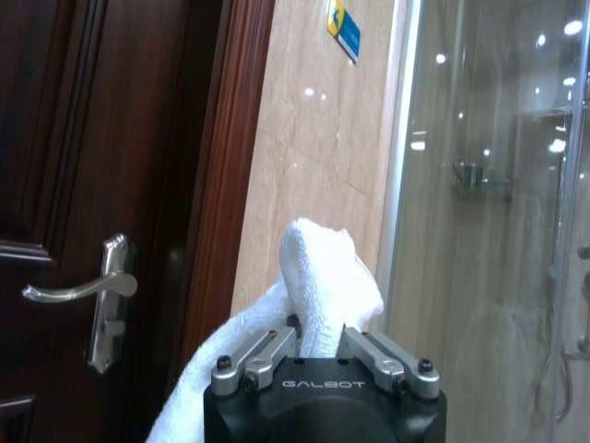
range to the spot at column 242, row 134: 452 mm
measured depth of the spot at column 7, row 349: 362 mm
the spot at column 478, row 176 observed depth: 757 mm
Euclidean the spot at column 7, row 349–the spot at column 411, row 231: 822 mm
